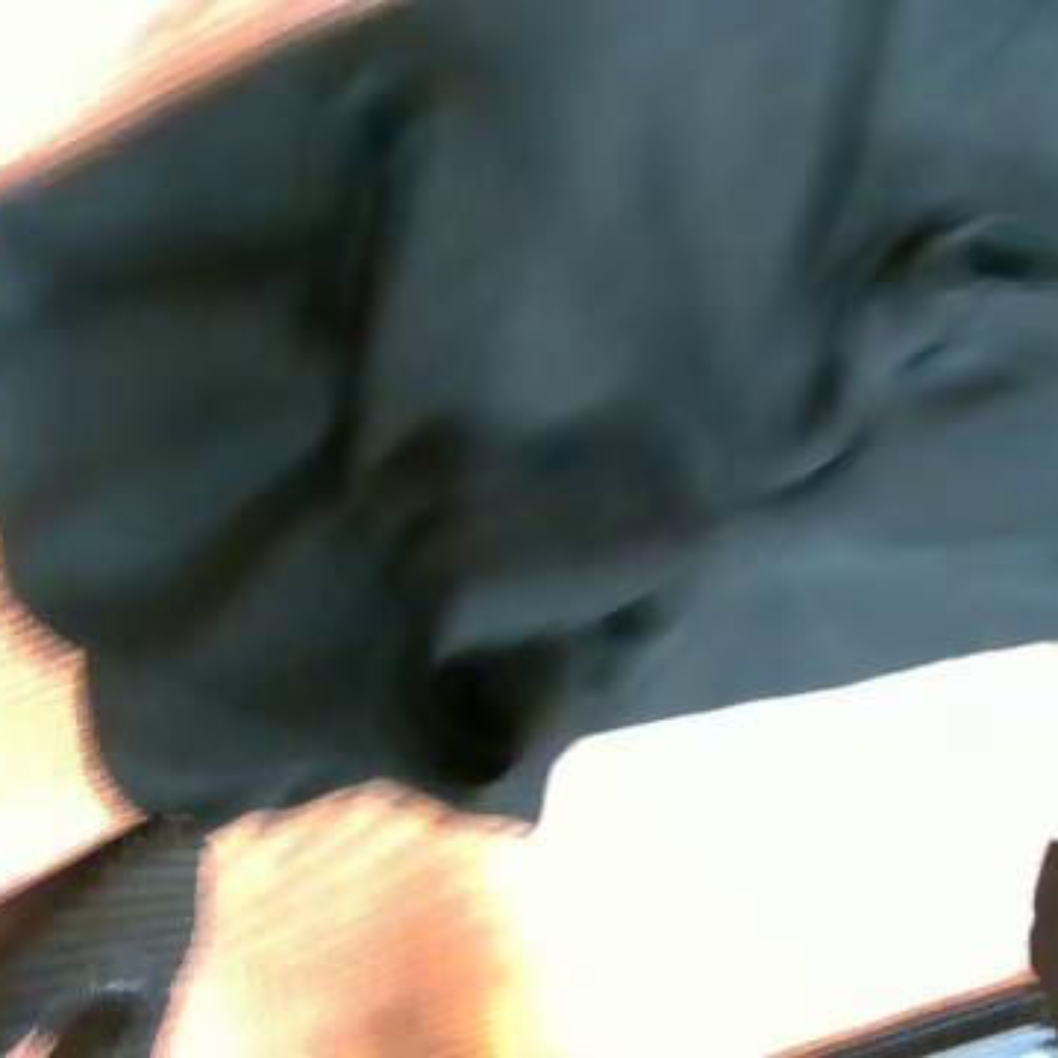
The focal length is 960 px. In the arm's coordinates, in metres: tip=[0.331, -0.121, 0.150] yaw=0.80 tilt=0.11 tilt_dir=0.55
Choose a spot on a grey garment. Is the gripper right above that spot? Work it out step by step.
Grey garment: at (621, 362)
Where the gripper would land: (548, 377)
Error right in the picture ≈ 0.018 m
Error up in the picture ≈ 0.003 m
Picture right, in the arm's axes = (cos(yaw), sin(yaw)) = (cos(0.80), sin(0.80)) = (0.697, 0.717)
Picture up, in the arm's axes = (-sin(yaw), cos(yaw)) = (-0.717, 0.697)
Move = error right × picture right + error up × picture up = 0.018 × (0.697, 0.717) + 0.003 × (-0.717, 0.697) = (0.010, 0.015) m
New position = tip + move = (0.331, -0.121) + (0.010, 0.015) = (0.341, -0.106) m
Distance to move = √(0.010² + 0.015²) = 0.018 m
Lined up (within 0.02 m)? 0.018 < 0.02, so yes
